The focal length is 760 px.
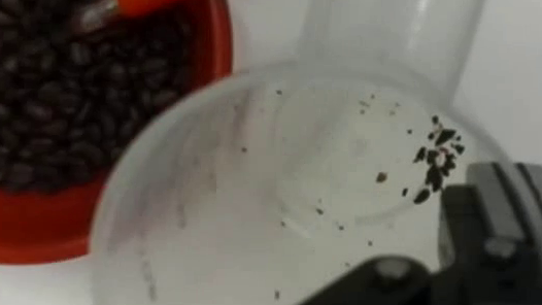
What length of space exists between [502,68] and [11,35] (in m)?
0.202

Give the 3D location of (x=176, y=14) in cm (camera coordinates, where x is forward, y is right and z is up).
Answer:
(31.2, -3.7, 5.6)

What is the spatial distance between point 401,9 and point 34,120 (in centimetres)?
15.7

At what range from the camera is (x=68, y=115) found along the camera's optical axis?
0.327 meters

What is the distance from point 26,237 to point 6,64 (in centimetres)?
7.2

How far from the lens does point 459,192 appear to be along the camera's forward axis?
162 mm

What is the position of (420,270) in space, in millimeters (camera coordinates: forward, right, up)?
(118, 24, -19)

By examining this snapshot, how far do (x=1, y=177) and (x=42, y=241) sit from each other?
0.142 feet

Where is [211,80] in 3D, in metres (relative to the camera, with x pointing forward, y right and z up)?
(0.297, -0.022, 0.028)

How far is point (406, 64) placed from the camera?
0.303 metres

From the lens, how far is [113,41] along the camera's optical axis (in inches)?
12.52

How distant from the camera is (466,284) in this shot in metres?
0.119

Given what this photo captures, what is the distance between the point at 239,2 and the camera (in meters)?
0.328

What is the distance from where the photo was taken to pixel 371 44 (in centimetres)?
30.4

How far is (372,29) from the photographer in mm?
304

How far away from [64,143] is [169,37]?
6.3 cm

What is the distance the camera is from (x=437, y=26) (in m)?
0.303
